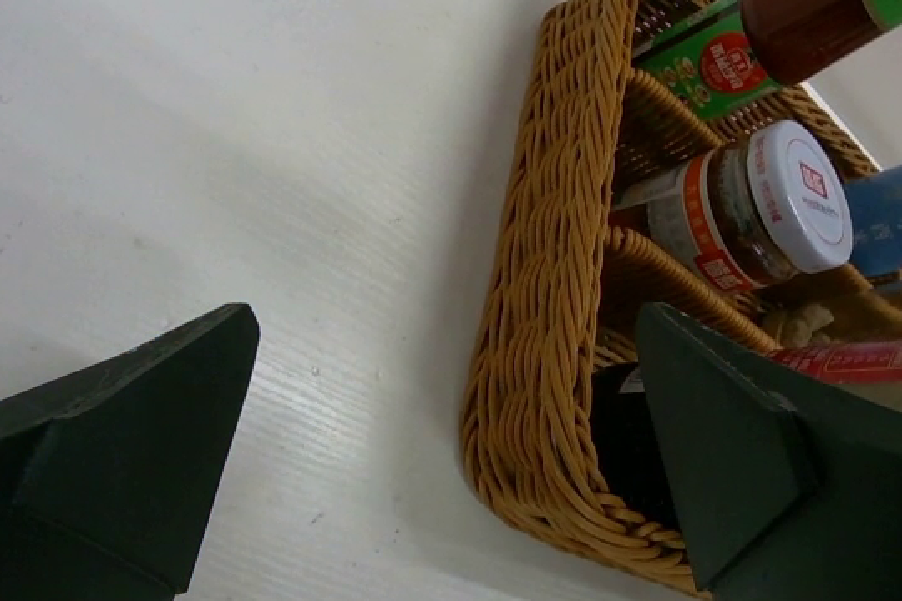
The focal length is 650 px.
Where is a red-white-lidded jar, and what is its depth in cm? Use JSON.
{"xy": [752, 216], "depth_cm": 24.2}
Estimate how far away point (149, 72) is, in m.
0.211
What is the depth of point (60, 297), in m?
0.176
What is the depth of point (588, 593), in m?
0.254
